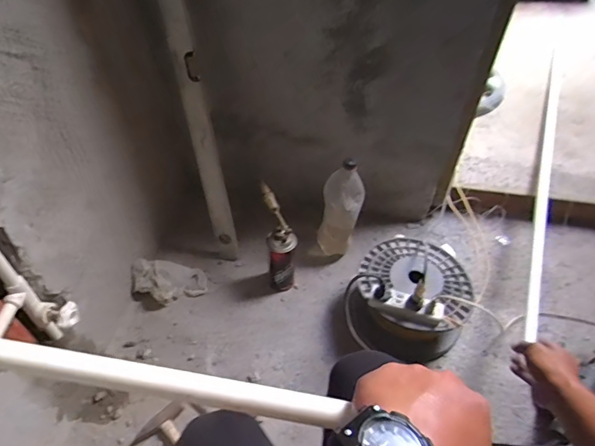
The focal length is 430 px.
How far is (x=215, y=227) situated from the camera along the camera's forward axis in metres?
1.127

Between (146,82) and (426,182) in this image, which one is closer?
(146,82)

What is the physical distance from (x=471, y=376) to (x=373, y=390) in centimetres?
79.7

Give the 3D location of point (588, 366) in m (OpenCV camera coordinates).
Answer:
(0.544, 0.270, 0.851)

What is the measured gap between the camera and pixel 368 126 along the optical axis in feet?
3.672

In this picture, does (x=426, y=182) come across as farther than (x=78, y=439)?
Yes

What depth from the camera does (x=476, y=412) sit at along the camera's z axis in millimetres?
293

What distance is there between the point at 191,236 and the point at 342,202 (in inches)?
18.90

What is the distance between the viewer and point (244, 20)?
101.7 cm

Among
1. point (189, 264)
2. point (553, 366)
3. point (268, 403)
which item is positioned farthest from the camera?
point (189, 264)

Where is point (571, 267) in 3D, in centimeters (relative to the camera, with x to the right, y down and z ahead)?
(70.3, 11.4, 116.3)

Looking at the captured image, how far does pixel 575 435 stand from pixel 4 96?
0.903 metres

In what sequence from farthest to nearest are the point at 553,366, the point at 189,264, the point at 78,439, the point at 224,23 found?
1. the point at 189,264
2. the point at 224,23
3. the point at 78,439
4. the point at 553,366

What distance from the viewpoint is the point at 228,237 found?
114.0 cm

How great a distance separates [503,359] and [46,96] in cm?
105.2

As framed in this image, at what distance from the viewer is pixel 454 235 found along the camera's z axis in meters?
1.260

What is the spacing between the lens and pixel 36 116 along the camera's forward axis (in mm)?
672

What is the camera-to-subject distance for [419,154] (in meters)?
1.165

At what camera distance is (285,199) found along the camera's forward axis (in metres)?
1.274

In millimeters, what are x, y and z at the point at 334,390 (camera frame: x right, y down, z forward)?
(53, 246, 641)

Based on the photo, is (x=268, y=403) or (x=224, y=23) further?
(x=224, y=23)

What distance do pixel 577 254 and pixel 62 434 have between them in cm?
129.4

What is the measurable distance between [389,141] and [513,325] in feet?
1.708
